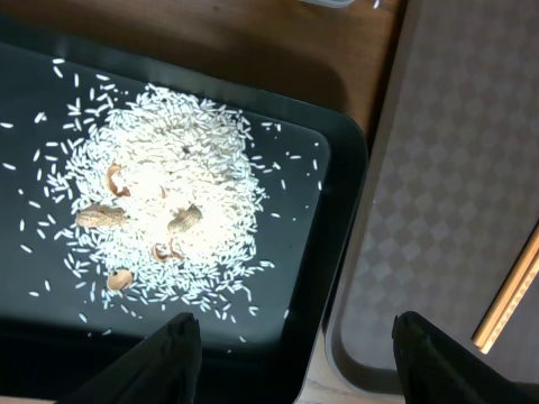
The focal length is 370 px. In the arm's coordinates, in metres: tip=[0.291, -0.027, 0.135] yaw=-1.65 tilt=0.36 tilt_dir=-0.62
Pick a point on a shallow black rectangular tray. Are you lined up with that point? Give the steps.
Shallow black rectangular tray: at (14, 346)
Spot straight below the gripper: (251, 222)
Gap right in the image ≈ -0.142 m
Gap up in the image ≈ -0.072 m
Image right, in the arm's axes = (cos(yaw), sin(yaw)) = (cos(-1.65), sin(-1.65)) = (-0.079, -0.997)
Image up, in the arm's axes = (-sin(yaw), cos(yaw)) = (0.997, -0.079)
Move = gap right × image right + gap up × image up = -0.142 × (-0.079, -0.997) + (-0.072) × (0.997, -0.079) = (-0.061, 0.147) m
Goal = tip + move = (0.291, -0.027) + (-0.061, 0.147) = (0.230, 0.120) m
Distance to move = √((-0.061)² + 0.147²) = 0.159 m
Lined up (within 0.02 m)? 0.159 ≥ 0.02, so no
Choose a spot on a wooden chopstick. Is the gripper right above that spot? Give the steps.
Wooden chopstick: at (495, 319)
Spot straight below the gripper: (251, 222)
Gap right in the image ≈ 0.186 m
Gap up in the image ≈ -0.081 m
Image right, in the arm's axes = (cos(yaw), sin(yaw)) = (cos(-1.65), sin(-1.65)) = (-0.079, -0.997)
Image up, in the arm's axes = (-sin(yaw), cos(yaw)) = (0.997, -0.079)
Move = gap right × image right + gap up × image up = 0.186 × (-0.079, -0.997) + (-0.081) × (0.997, -0.079) = (-0.095, -0.179) m
Goal = tip + move = (0.291, -0.027) + (-0.095, -0.179) = (0.196, -0.206) m
Distance to move = √((-0.095)² + (-0.179)²) = 0.203 m
Lined up (within 0.02 m)? 0.203 ≥ 0.02, so no
